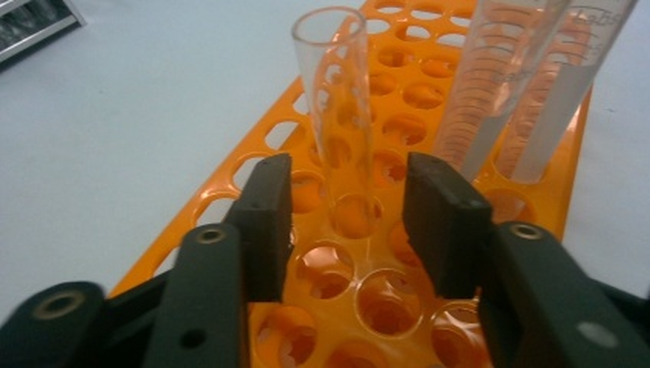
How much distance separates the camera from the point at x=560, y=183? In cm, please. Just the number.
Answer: 11
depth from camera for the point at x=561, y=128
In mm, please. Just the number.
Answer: 101
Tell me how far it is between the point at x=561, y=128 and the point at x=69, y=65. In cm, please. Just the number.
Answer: 36
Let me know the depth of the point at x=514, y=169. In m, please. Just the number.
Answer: 0.11
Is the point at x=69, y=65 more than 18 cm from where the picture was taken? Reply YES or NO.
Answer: YES
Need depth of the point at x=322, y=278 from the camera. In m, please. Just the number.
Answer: 0.11
